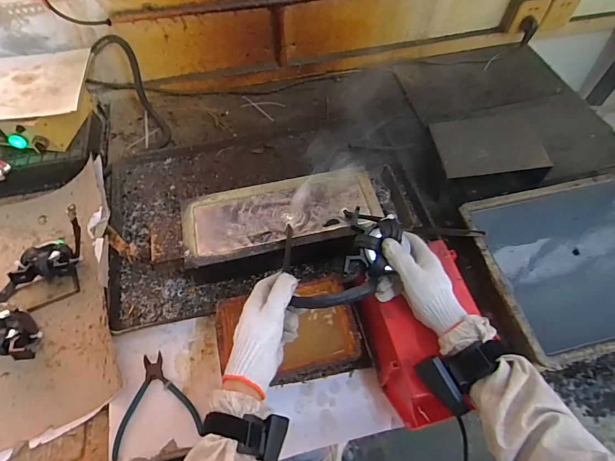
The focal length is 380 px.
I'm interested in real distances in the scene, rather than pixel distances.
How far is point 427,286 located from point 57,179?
2.644 feet

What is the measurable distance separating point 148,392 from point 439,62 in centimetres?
105.5

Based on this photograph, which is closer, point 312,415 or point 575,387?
point 312,415

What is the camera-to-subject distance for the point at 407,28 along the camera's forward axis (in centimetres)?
100.5

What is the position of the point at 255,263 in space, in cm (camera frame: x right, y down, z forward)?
(-9.5, 6.0, 68.9)

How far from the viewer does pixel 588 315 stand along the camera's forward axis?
3.211 ft

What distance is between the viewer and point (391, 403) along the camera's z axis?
55.8 centimetres

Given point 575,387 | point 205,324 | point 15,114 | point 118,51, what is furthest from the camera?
point 575,387

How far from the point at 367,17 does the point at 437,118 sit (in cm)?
31.0

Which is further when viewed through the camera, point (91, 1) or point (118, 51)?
point (118, 51)

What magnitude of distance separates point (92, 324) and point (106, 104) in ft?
1.900

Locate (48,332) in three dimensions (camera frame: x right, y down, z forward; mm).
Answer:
(-461, 182, 671)

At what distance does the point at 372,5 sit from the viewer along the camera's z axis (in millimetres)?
927

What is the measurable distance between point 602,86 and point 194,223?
56.28 inches

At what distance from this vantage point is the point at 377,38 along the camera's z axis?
3.314 ft

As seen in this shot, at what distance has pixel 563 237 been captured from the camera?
1222mm

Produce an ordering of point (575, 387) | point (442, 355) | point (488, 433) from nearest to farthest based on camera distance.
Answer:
point (488, 433), point (442, 355), point (575, 387)

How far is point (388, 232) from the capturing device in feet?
1.696

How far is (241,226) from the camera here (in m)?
0.651

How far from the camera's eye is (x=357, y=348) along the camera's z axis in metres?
0.551

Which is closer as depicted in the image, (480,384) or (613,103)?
(480,384)

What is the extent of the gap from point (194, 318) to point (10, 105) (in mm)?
568

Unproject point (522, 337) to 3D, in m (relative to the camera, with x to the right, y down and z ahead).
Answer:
(0.333, 0.166, 0.585)
